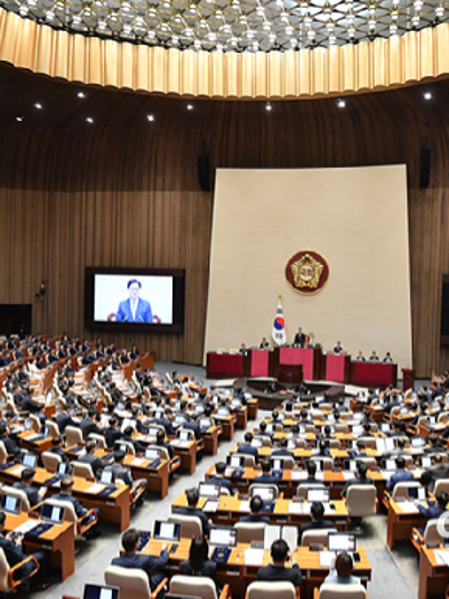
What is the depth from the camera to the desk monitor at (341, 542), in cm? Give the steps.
Edge pixels: (327, 542), (355, 542)
Actual size across the view: about 29.0 cm
Size in pixels = 355 - 327 = 28 px
Focal length: about 500 px
Depth = focal length * actual size / size in pixels = 500 * 29.0 / 28 = 517.9 cm
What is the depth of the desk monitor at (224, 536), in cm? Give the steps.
Edge pixels: (209, 536), (236, 536)
Actual size across the view: about 28.1 cm
Size in pixels = 236 - 209 = 27 px
Depth = focal length * actual size / size in pixels = 500 * 28.1 / 27 = 520.4 cm
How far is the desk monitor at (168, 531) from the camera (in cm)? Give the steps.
Edge pixels: (153, 530), (180, 530)
Actual size across the view: about 28.9 cm
Size in pixels = 180 - 153 = 27 px
Depth = focal length * actual size / size in pixels = 500 * 28.9 / 27 = 535.2 cm
